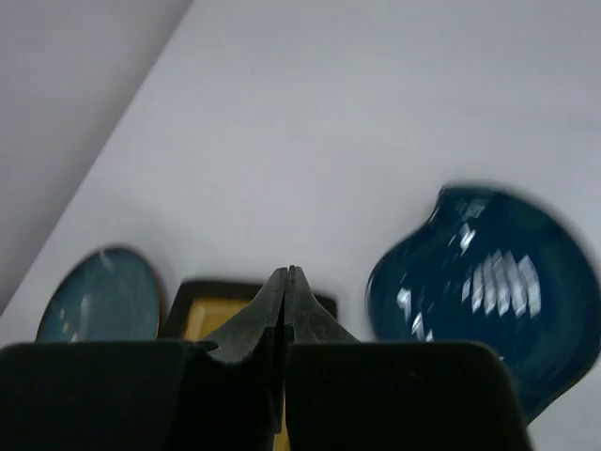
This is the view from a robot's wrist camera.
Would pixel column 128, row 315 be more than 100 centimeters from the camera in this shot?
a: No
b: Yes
a
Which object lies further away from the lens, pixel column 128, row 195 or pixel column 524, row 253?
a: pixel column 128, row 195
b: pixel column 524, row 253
a
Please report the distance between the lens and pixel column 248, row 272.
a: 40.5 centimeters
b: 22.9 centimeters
a
